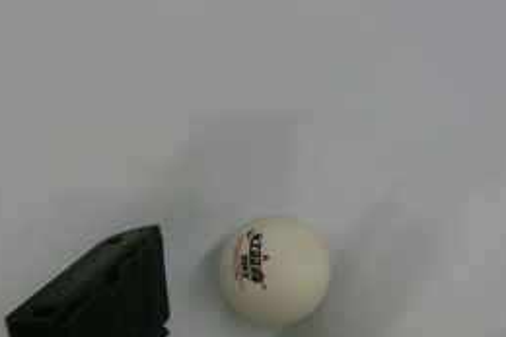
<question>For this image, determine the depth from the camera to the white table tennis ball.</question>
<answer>The depth is 5.5 in.</answer>
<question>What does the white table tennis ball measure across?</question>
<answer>Looks like 1.5 in.</answer>
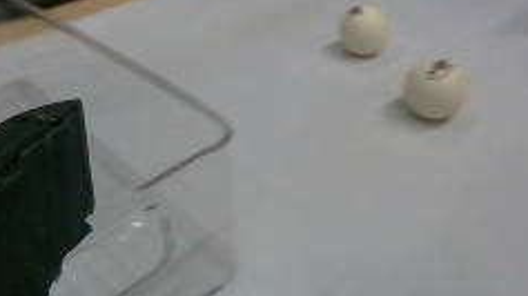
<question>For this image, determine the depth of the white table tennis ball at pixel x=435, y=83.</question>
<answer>The depth is 11.8 in.</answer>
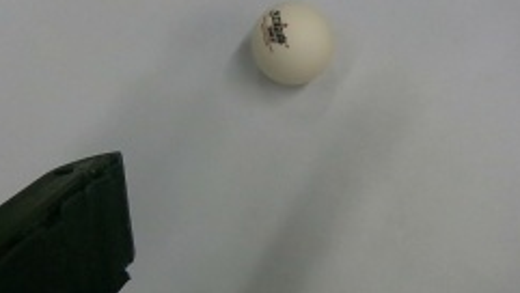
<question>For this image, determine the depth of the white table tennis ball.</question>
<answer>The depth is 8.4 in.</answer>
